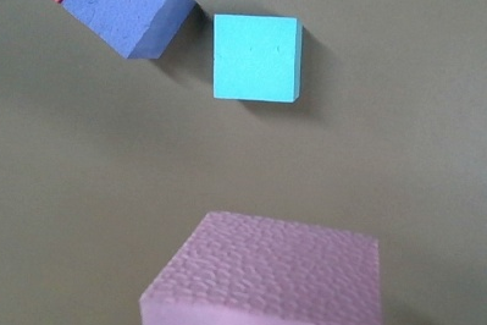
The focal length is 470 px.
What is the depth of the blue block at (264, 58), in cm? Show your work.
Actual size ~ 6.1 cm
Opposite edges: (215, 56), (299, 60)
Size in the image = sqrt((299 - 215)**2 + (60 - 56)**2) = 84 px
Distance = focal length * actual size / size in the image = 470 * 6.1 / 84 = 34.1 cm
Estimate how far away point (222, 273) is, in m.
0.12
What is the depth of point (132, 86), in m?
0.41
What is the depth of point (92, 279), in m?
0.46
